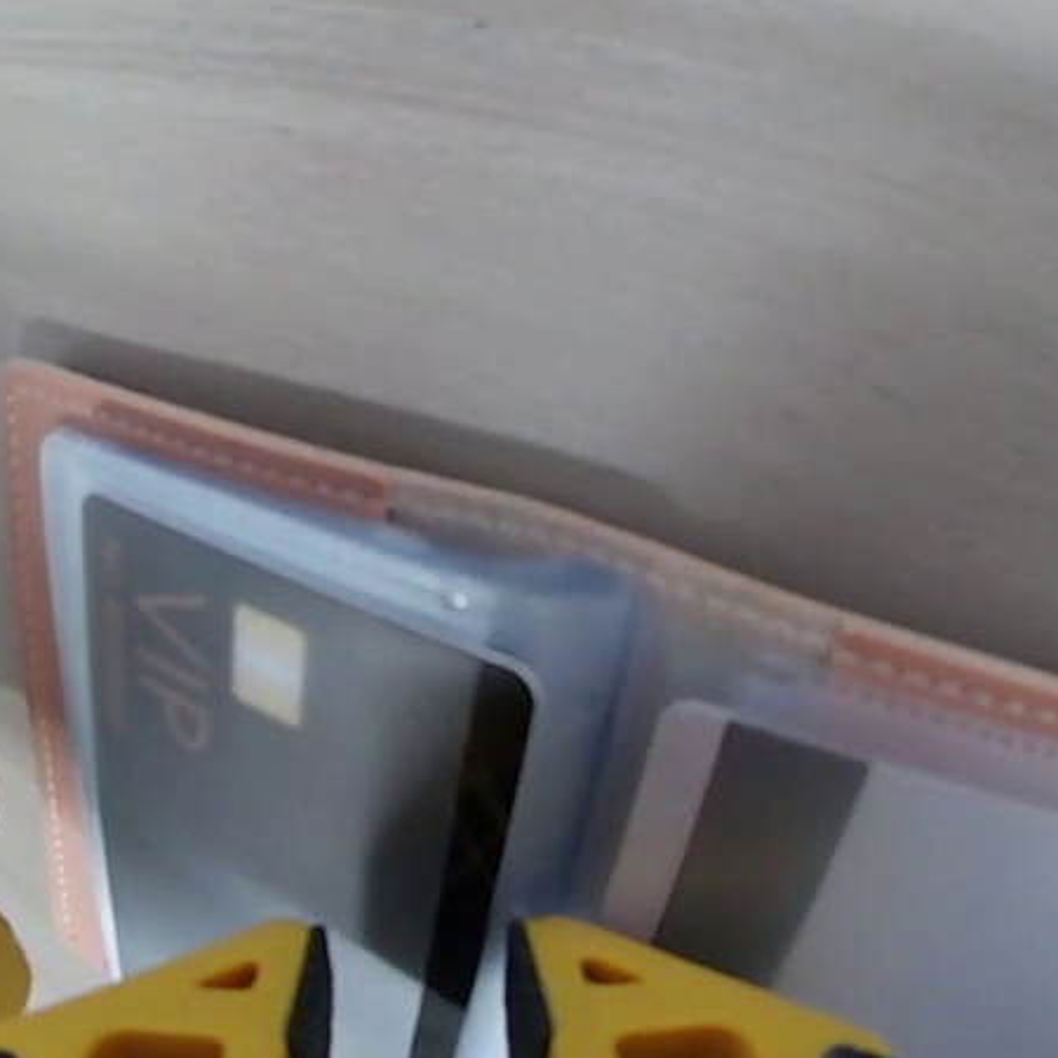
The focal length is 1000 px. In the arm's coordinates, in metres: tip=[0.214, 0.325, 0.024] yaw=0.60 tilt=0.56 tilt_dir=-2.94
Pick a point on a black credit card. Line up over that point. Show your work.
Black credit card: at (306, 755)
Going straight down, the gripper lands at: (469, 952)
Gap right in the image: about -0.019 m
Gap up in the image: about 0.019 m
Image right, in the arm's axes = (cos(yaw), sin(yaw)) = (cos(0.60), sin(0.60)) = (0.825, 0.565)
Image up, in the arm's axes = (-sin(yaw), cos(yaw)) = (-0.565, 0.825)
Move = gap right * image right + gap up * image up = -0.019 * (0.825, 0.565) + 0.019 * (-0.565, 0.825) = (-0.026, 0.005) m
New position = tip + move = (0.214, 0.325) + (-0.026, 0.005) = (0.188, 0.330) m
Length of the move = sqrt((-0.026)^2 + 0.005^2) = 0.026 m
Already lined up (within 0.02 m)? 0.026 >= 0.02, so no
